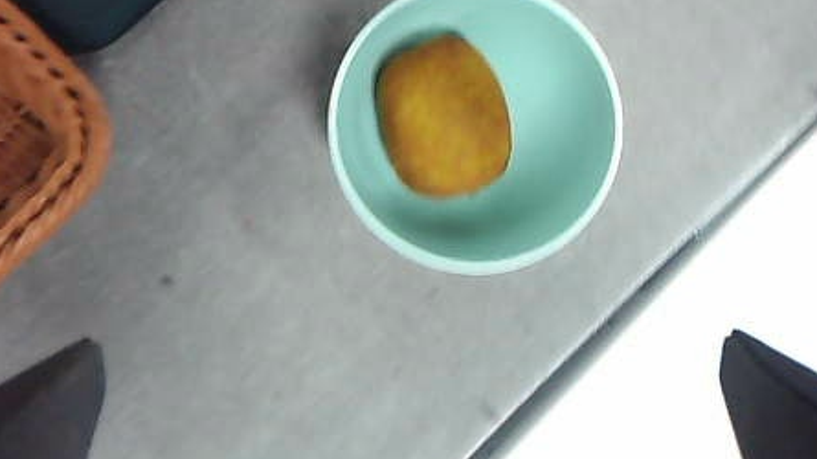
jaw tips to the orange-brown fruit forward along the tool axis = 228 mm
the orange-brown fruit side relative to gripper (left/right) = Right
